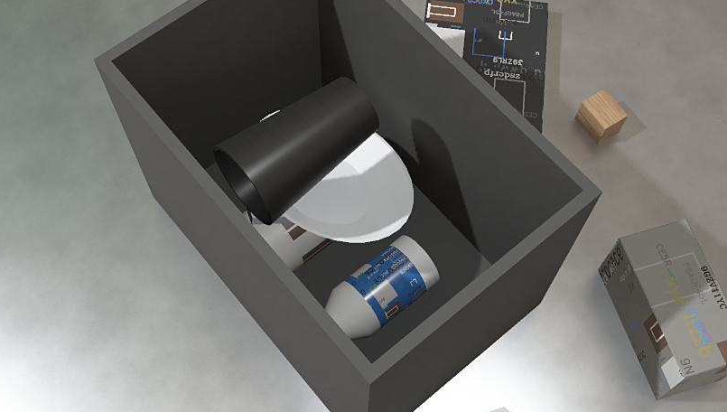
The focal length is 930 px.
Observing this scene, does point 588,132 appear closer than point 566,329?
No

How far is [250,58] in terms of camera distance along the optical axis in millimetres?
770

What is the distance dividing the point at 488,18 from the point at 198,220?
1.224ft

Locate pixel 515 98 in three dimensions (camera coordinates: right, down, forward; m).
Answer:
(0.142, -0.101, 0.871)

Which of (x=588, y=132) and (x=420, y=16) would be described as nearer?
(x=588, y=132)

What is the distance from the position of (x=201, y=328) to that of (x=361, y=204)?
17.8 centimetres

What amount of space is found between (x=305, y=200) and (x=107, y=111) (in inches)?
10.39

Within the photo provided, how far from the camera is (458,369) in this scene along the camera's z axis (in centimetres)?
76.4

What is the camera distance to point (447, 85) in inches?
26.64

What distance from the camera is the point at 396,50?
71.1 centimetres

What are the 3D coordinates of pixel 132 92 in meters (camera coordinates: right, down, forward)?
(-0.159, -0.078, 0.637)

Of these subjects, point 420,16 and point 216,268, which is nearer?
point 216,268

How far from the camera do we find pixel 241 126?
84.5 cm

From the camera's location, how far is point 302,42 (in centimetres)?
80.7

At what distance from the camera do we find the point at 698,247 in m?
0.76

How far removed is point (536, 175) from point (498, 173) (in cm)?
5.0

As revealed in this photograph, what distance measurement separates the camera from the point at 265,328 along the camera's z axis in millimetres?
772
